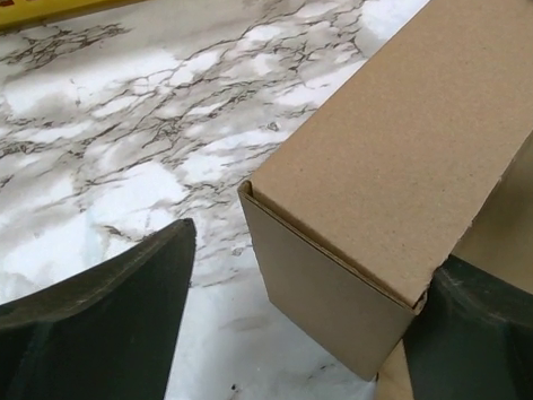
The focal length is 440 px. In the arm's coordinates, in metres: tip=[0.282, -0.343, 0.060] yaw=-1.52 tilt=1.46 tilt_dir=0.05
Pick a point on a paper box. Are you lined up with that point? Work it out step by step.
Paper box: pixel (419, 124)
Where the gripper would land, going straight down: (290, 231)
Error right in the picture ≈ 0.034 m
Error up in the picture ≈ 0.006 m
Picture right, in the arm's axes = (cos(yaw), sin(yaw)) = (cos(-1.52), sin(-1.52)) = (0.051, -0.999)
Picture up, in the arm's axes = (-sin(yaw), cos(yaw)) = (0.999, 0.051)
Move = error right × picture right + error up × picture up = 0.034 × (0.051, -0.999) + 0.006 × (0.999, 0.051) = (0.008, -0.034) m
Target = tip + move = (0.282, -0.343) + (0.008, -0.034) = (0.290, -0.377) m
Distance to move = √(0.008² + (-0.034)²) = 0.035 m
Lined up (within 0.02 m)? 0.035 ≥ 0.02, so no
